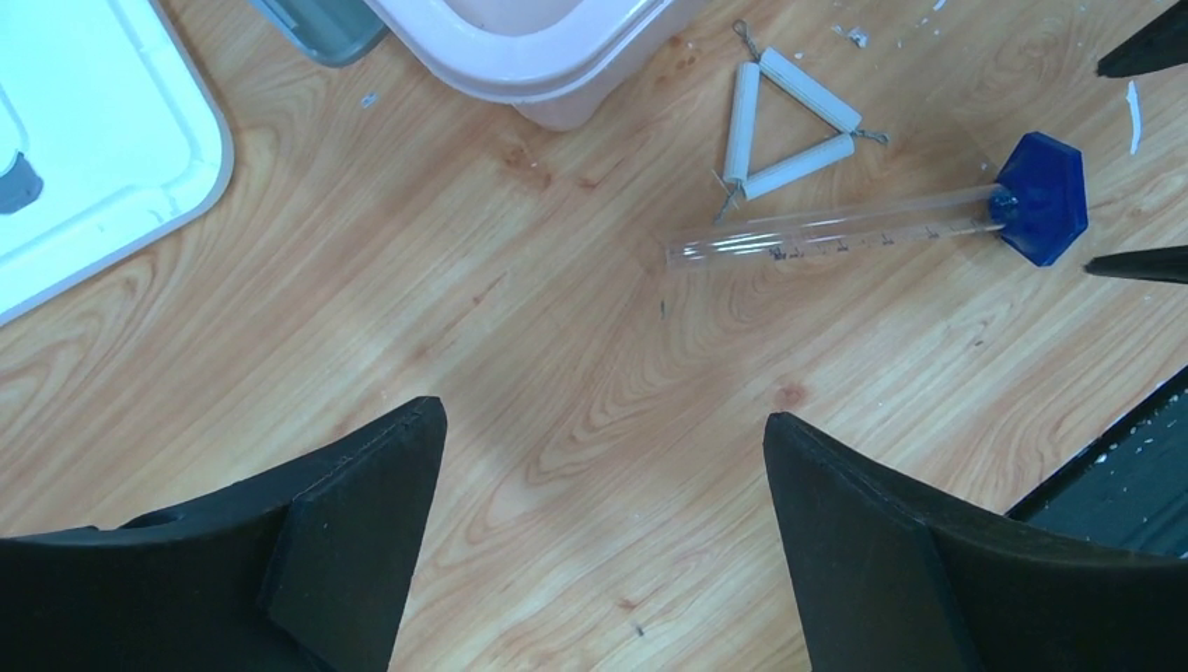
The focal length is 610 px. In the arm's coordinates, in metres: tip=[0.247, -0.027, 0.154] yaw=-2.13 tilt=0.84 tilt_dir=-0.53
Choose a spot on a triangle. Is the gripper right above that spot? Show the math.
Triangle: pixel (792, 133)
Spot straight below the gripper: (615, 370)
Error right in the picture: about 0.082 m
Error up in the picture: about 0.114 m
Picture right, in the arm's axes = (cos(yaw), sin(yaw)) = (cos(-2.13), sin(-2.13)) = (-0.531, -0.848)
Picture up, in the arm's axes = (-sin(yaw), cos(yaw)) = (0.848, -0.531)
Move = error right * picture right + error up * picture up = 0.082 * (-0.531, -0.848) + 0.114 * (0.848, -0.531) = (0.053, -0.130) m
Goal = tip + move = (0.247, -0.027) + (0.053, -0.130) = (0.300, -0.157) m
Distance to move = sqrt(0.053^2 + (-0.130)^2) = 0.140 m
Lined up (within 0.02 m)? 0.140 >= 0.02, so no
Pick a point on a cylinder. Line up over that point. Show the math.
Cylinder: pixel (841, 226)
Spot straight below the gripper: (615, 370)
Error right in the picture: about 0.107 m
Error up in the picture: about 0.070 m
Picture right, in the arm's axes = (cos(yaw), sin(yaw)) = (cos(-2.13), sin(-2.13)) = (-0.531, -0.848)
Picture up, in the arm's axes = (-sin(yaw), cos(yaw)) = (0.848, -0.531)
Move = error right * picture right + error up * picture up = 0.107 * (-0.531, -0.848) + 0.070 * (0.848, -0.531) = (0.003, -0.128) m
Goal = tip + move = (0.247, -0.027) + (0.003, -0.128) = (0.250, -0.155) m
Distance to move = sqrt(0.003^2 + (-0.128)^2) = 0.128 m
Lined up before moving (within 0.02 m)? 0.128 >= 0.02, so no
